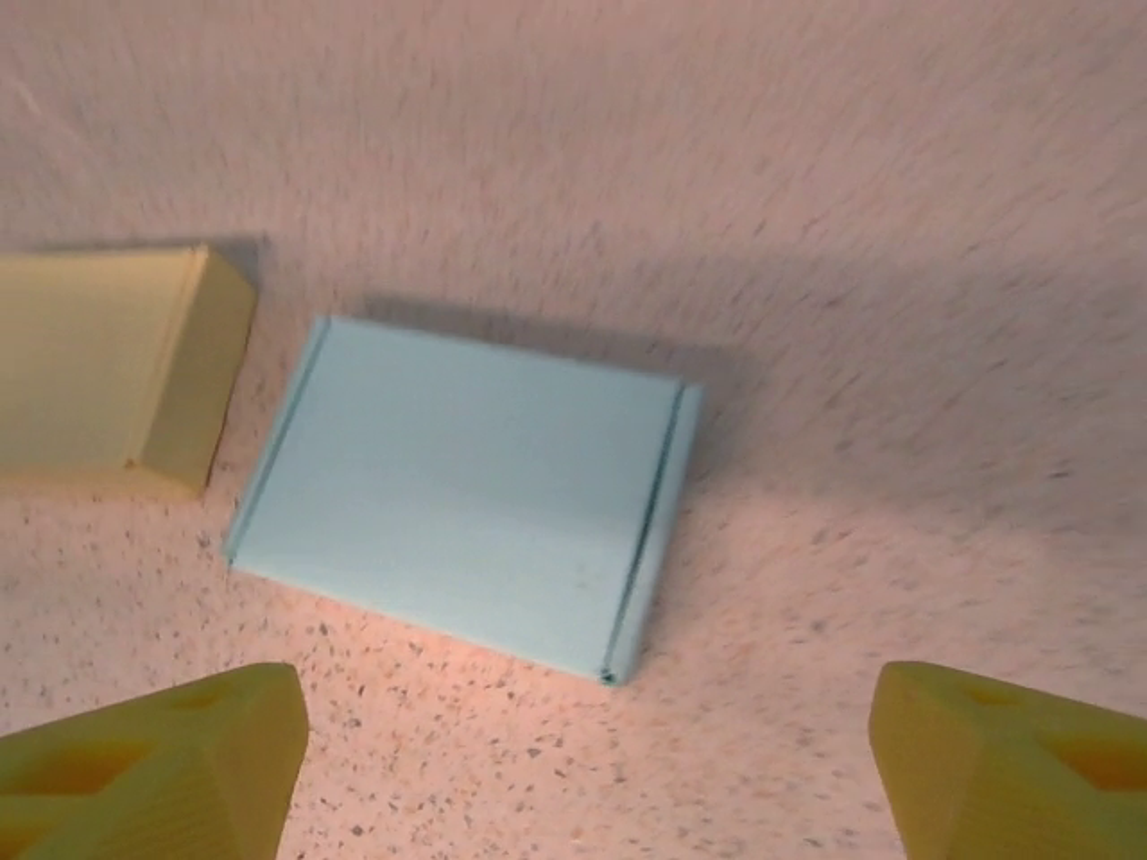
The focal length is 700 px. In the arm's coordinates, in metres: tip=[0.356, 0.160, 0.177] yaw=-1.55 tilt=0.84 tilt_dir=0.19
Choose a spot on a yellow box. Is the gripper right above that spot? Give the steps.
Yellow box: at (120, 344)
Going straight down, the gripper lands at: (669, 700)
Error right in the image ≈ -0.219 m
Error up in the image ≈ 0.141 m
Image right, in the arm's axes = (cos(yaw), sin(yaw)) = (cos(-1.55), sin(-1.55)) = (0.021, -1.000)
Image up, in the arm's axes = (-sin(yaw), cos(yaw)) = (1.000, 0.021)
Move = error right × image right + error up × image up = -0.219 × (0.021, -1.000) + 0.141 × (1.000, 0.021) = (0.136, 0.222) m
New position = tip + move = (0.356, 0.160) + (0.136, 0.222) = (0.492, 0.382) m
Length of the move = √(0.136² + 0.222²) = 0.260 m
Lined up (within 0.02 m)? 0.260 ≥ 0.02, so no
